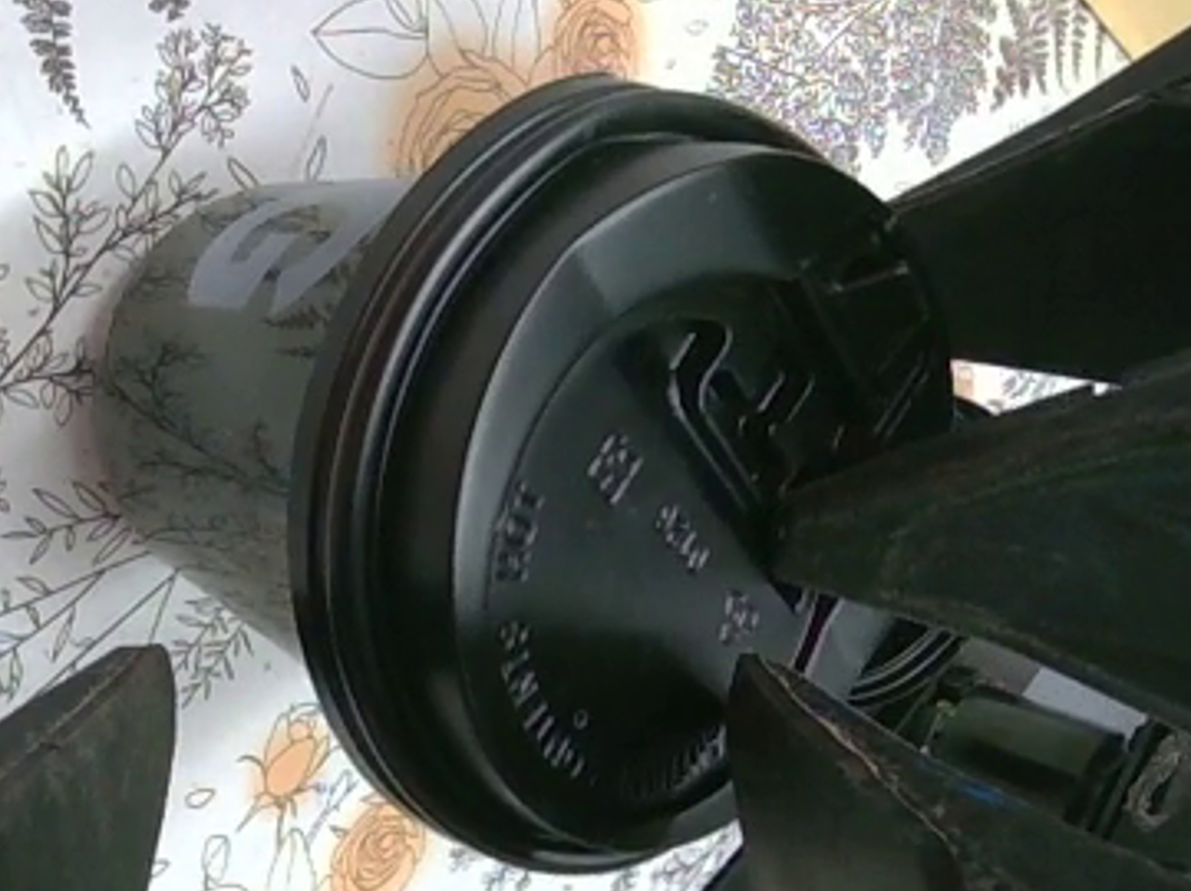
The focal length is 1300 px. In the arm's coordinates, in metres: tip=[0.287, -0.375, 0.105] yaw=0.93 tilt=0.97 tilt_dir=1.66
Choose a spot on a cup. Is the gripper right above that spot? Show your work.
Cup: pixel (522, 486)
Going straight down, the gripper lands at: (450, 683)
Offset right in the image ≈ -0.009 m, after correcting for the viewing angle (in raw pixels, the point is right of the landing spot)
Offset up in the image ≈ 0.028 m
Image right, in the arm's axes = (cos(yaw), sin(yaw)) = (cos(0.93), sin(0.93)) = (0.598, 0.802)
Image up, in the arm's axes = (-sin(yaw), cos(yaw)) = (-0.802, 0.598)
Move = offset right × image right + offset up × image up = -0.009 × (0.598, 0.802) + 0.028 × (-0.802, 0.598) = (-0.028, 0.010) m
Target = tip + move = (0.287, -0.375) + (-0.028, 0.010) = (0.259, -0.365) m
Length of the move = √((-0.028)² + 0.010²) = 0.030 m
Lined up (within 0.02 m)? 0.030 ≥ 0.02, so no
